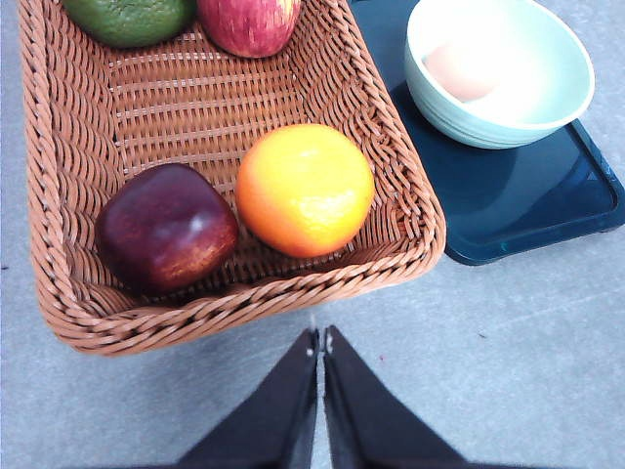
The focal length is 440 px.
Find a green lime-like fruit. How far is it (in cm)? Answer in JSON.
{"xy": [120, 23], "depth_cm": 28.5}
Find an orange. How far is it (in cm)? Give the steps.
Pixel: (305, 180)
Edge pixels: (257, 141), (352, 237)
Apparent size = sqrt((352 - 257)^2 + (237 - 141)^2) = 135 px
True size ≈ 7.4 cm
Distance = focal length * true size / apparent size = 440 * 7.4 / 135 = 24.1 cm
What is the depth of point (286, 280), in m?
0.211
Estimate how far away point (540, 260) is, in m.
0.317
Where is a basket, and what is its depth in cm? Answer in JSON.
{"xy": [111, 114], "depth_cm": 29.3}
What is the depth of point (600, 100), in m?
0.404
